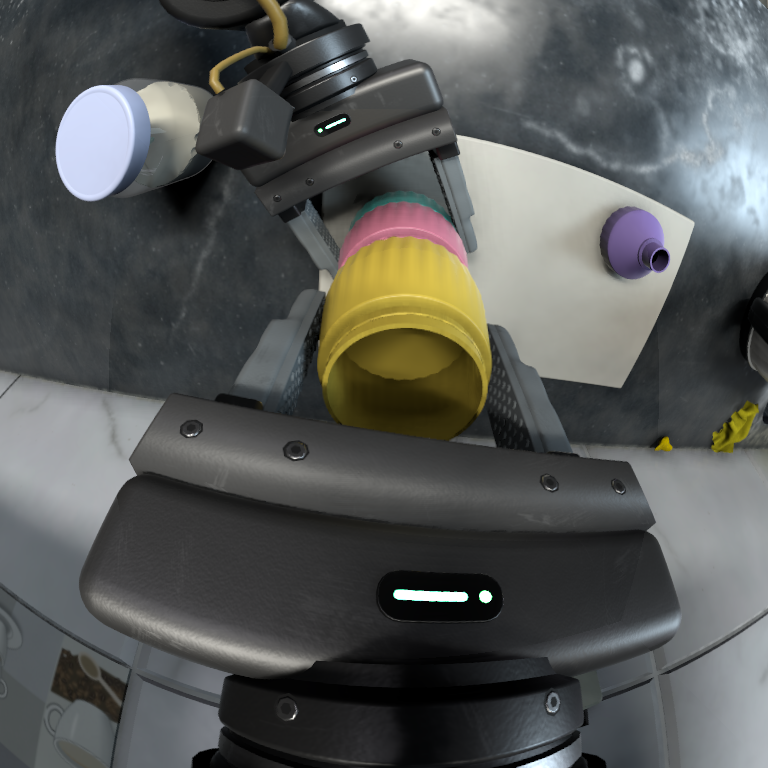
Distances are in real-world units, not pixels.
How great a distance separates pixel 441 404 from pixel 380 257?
0.06m

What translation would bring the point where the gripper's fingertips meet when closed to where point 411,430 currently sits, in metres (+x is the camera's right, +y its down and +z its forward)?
(0.002, 0.044, -0.014)

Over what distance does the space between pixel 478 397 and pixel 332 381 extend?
0.168 feet

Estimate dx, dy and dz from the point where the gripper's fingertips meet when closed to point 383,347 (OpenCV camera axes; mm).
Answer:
(-9, 9, 10)

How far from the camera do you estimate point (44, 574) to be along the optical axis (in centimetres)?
18.1

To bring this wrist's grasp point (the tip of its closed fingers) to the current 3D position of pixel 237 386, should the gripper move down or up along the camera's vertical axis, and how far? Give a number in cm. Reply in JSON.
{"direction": "down", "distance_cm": 2.6}

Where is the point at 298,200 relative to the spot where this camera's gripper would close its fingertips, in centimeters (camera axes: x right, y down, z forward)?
(-5.6, -7.6, 2.1)

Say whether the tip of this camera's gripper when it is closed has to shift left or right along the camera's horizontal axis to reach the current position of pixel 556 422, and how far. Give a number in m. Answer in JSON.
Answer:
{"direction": "right", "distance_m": 0.046}

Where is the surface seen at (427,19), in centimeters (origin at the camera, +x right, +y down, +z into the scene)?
(3.0, -25.2, 14.7)

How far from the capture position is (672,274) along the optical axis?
24.3cm

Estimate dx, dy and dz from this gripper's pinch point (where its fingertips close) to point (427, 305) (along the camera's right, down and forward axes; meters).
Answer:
(0.005, 0.001, -0.046)

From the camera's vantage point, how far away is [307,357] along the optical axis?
120mm

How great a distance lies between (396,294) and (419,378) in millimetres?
72

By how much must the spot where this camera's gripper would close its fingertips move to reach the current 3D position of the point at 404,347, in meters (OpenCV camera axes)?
(0.001, 0.009, 0.009)

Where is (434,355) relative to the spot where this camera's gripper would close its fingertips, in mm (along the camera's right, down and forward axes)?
(15, 12, 11)

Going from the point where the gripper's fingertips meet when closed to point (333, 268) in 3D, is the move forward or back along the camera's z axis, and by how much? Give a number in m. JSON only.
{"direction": "forward", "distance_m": 0.077}

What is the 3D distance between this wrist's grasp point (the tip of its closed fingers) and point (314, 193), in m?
0.09

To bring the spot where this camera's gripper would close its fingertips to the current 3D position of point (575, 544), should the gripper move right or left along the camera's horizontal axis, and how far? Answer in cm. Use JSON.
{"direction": "right", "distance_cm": 2.6}

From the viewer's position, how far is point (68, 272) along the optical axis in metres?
0.27

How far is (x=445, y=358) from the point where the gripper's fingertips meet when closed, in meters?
0.03
